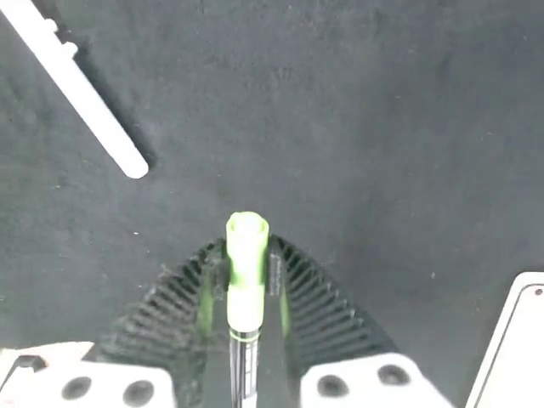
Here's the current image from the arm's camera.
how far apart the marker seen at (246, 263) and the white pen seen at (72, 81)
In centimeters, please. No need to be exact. about 13 cm
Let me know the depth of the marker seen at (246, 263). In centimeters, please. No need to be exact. about 12 cm
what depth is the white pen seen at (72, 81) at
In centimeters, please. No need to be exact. about 18 cm
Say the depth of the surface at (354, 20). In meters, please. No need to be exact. about 0.19 m
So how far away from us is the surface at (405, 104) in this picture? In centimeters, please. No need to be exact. about 20 cm
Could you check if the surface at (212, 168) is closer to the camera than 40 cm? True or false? true
